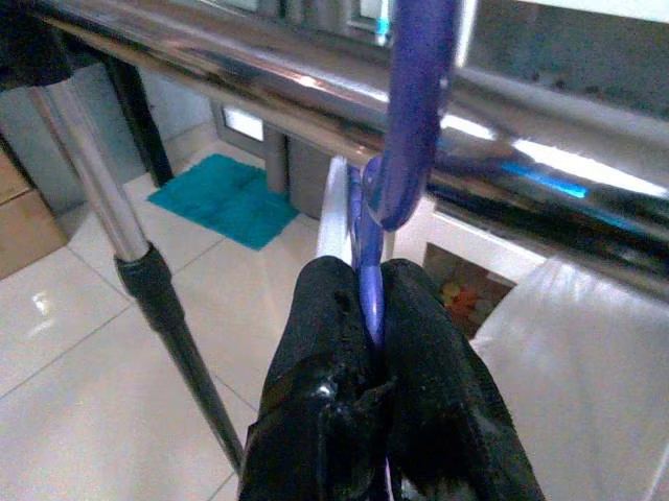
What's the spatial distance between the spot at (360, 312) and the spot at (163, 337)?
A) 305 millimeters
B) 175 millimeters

A) 305 millimeters

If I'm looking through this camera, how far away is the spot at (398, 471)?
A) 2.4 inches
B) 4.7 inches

A) 2.4 inches

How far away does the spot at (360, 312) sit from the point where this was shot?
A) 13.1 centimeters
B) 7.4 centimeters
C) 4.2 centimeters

B) 7.4 centimeters

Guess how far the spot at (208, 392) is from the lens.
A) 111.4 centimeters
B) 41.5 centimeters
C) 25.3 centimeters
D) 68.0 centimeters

B) 41.5 centimeters

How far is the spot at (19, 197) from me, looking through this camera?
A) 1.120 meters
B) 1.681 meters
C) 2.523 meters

A) 1.120 meters

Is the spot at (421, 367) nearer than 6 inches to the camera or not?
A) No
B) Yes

B) Yes

